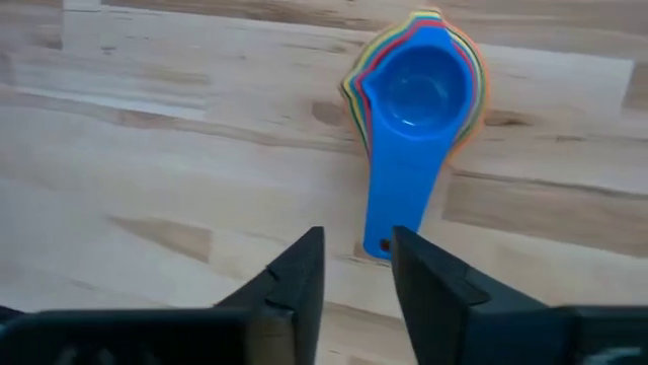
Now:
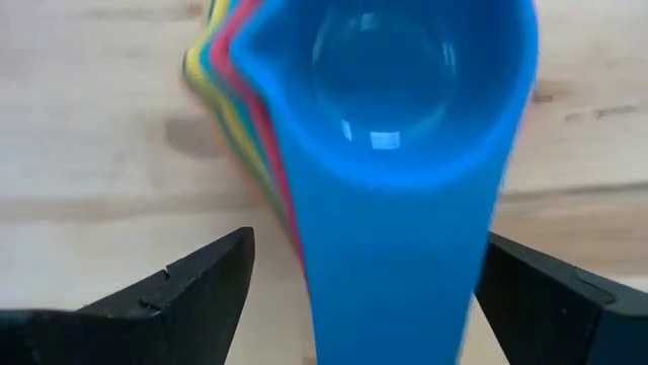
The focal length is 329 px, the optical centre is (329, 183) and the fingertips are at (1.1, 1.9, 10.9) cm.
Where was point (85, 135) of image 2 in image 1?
[271, 102]
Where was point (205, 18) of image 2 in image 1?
[352, 64]
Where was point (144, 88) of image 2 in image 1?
[305, 84]
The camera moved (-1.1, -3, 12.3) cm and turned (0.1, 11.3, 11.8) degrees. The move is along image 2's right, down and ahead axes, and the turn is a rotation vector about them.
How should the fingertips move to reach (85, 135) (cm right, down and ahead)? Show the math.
Match in image 1: (271, 102)
Lens distortion: small
With the camera's turn undone = (271, 102) rotated by (-0.1, -11.3, -11.8) degrees = (185, 119)
Parallax in x = 185 - 85 = 100 px
Pixels from centre = 185 - 329 = -144 px
Depth = (focal length * move right - pixels from centre * move ahead) / parallax = (329 * (-1.1) - (-144) * 12.3) / 100 = (-361.9 - (-1771.2)) / 100 = 1409.3 / 100 = 14.1 cm
Right of the camera = (x - centre x) * depth / focal length = (85 - 329) * 14.1 / 329 = -10.5 cm
Down from the camera = (y - centre y) * depth / focal length = (135 - 183) * 14.1 / 329 = -2.1 cm
Offset = (right, down, depth) - fingertips = (-10.5, -2.1, 14.1) - (1.1, 1.9, 10.9) = (-11.6, -4.0, 3.2) cm
Between the fingers? no
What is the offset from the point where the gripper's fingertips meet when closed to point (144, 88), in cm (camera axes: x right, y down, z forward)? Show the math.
Match in image 1: (305, 84)
Lens distortion: small
With the camera's turn undone = (305, 84) rotated by (-0.1, -11.3, -11.8) degrees = (218, 95)
Parallax in x = 218 - 144 = 74 px
Pixels from centre = 218 - 329 = -111 px
Depth = (focal length * move right - pixels from centre * move ahead) / parallax = (329 * (-1.1) - (-111) * 12.3) / 74 = (-361.9 - (-1365.3)) / 74 = 1003.4 / 74 = 13.6 cm
Right of the camera: about -7.8 cm
Down from the camera: about -4.0 cm
Offset = (right, down, depth) - fingertips = (-7.8, -4.0, 13.6) - (1.1, 1.9, 10.9) = (-8.9, -5.9, 2.7) cm
Between the fingers? no
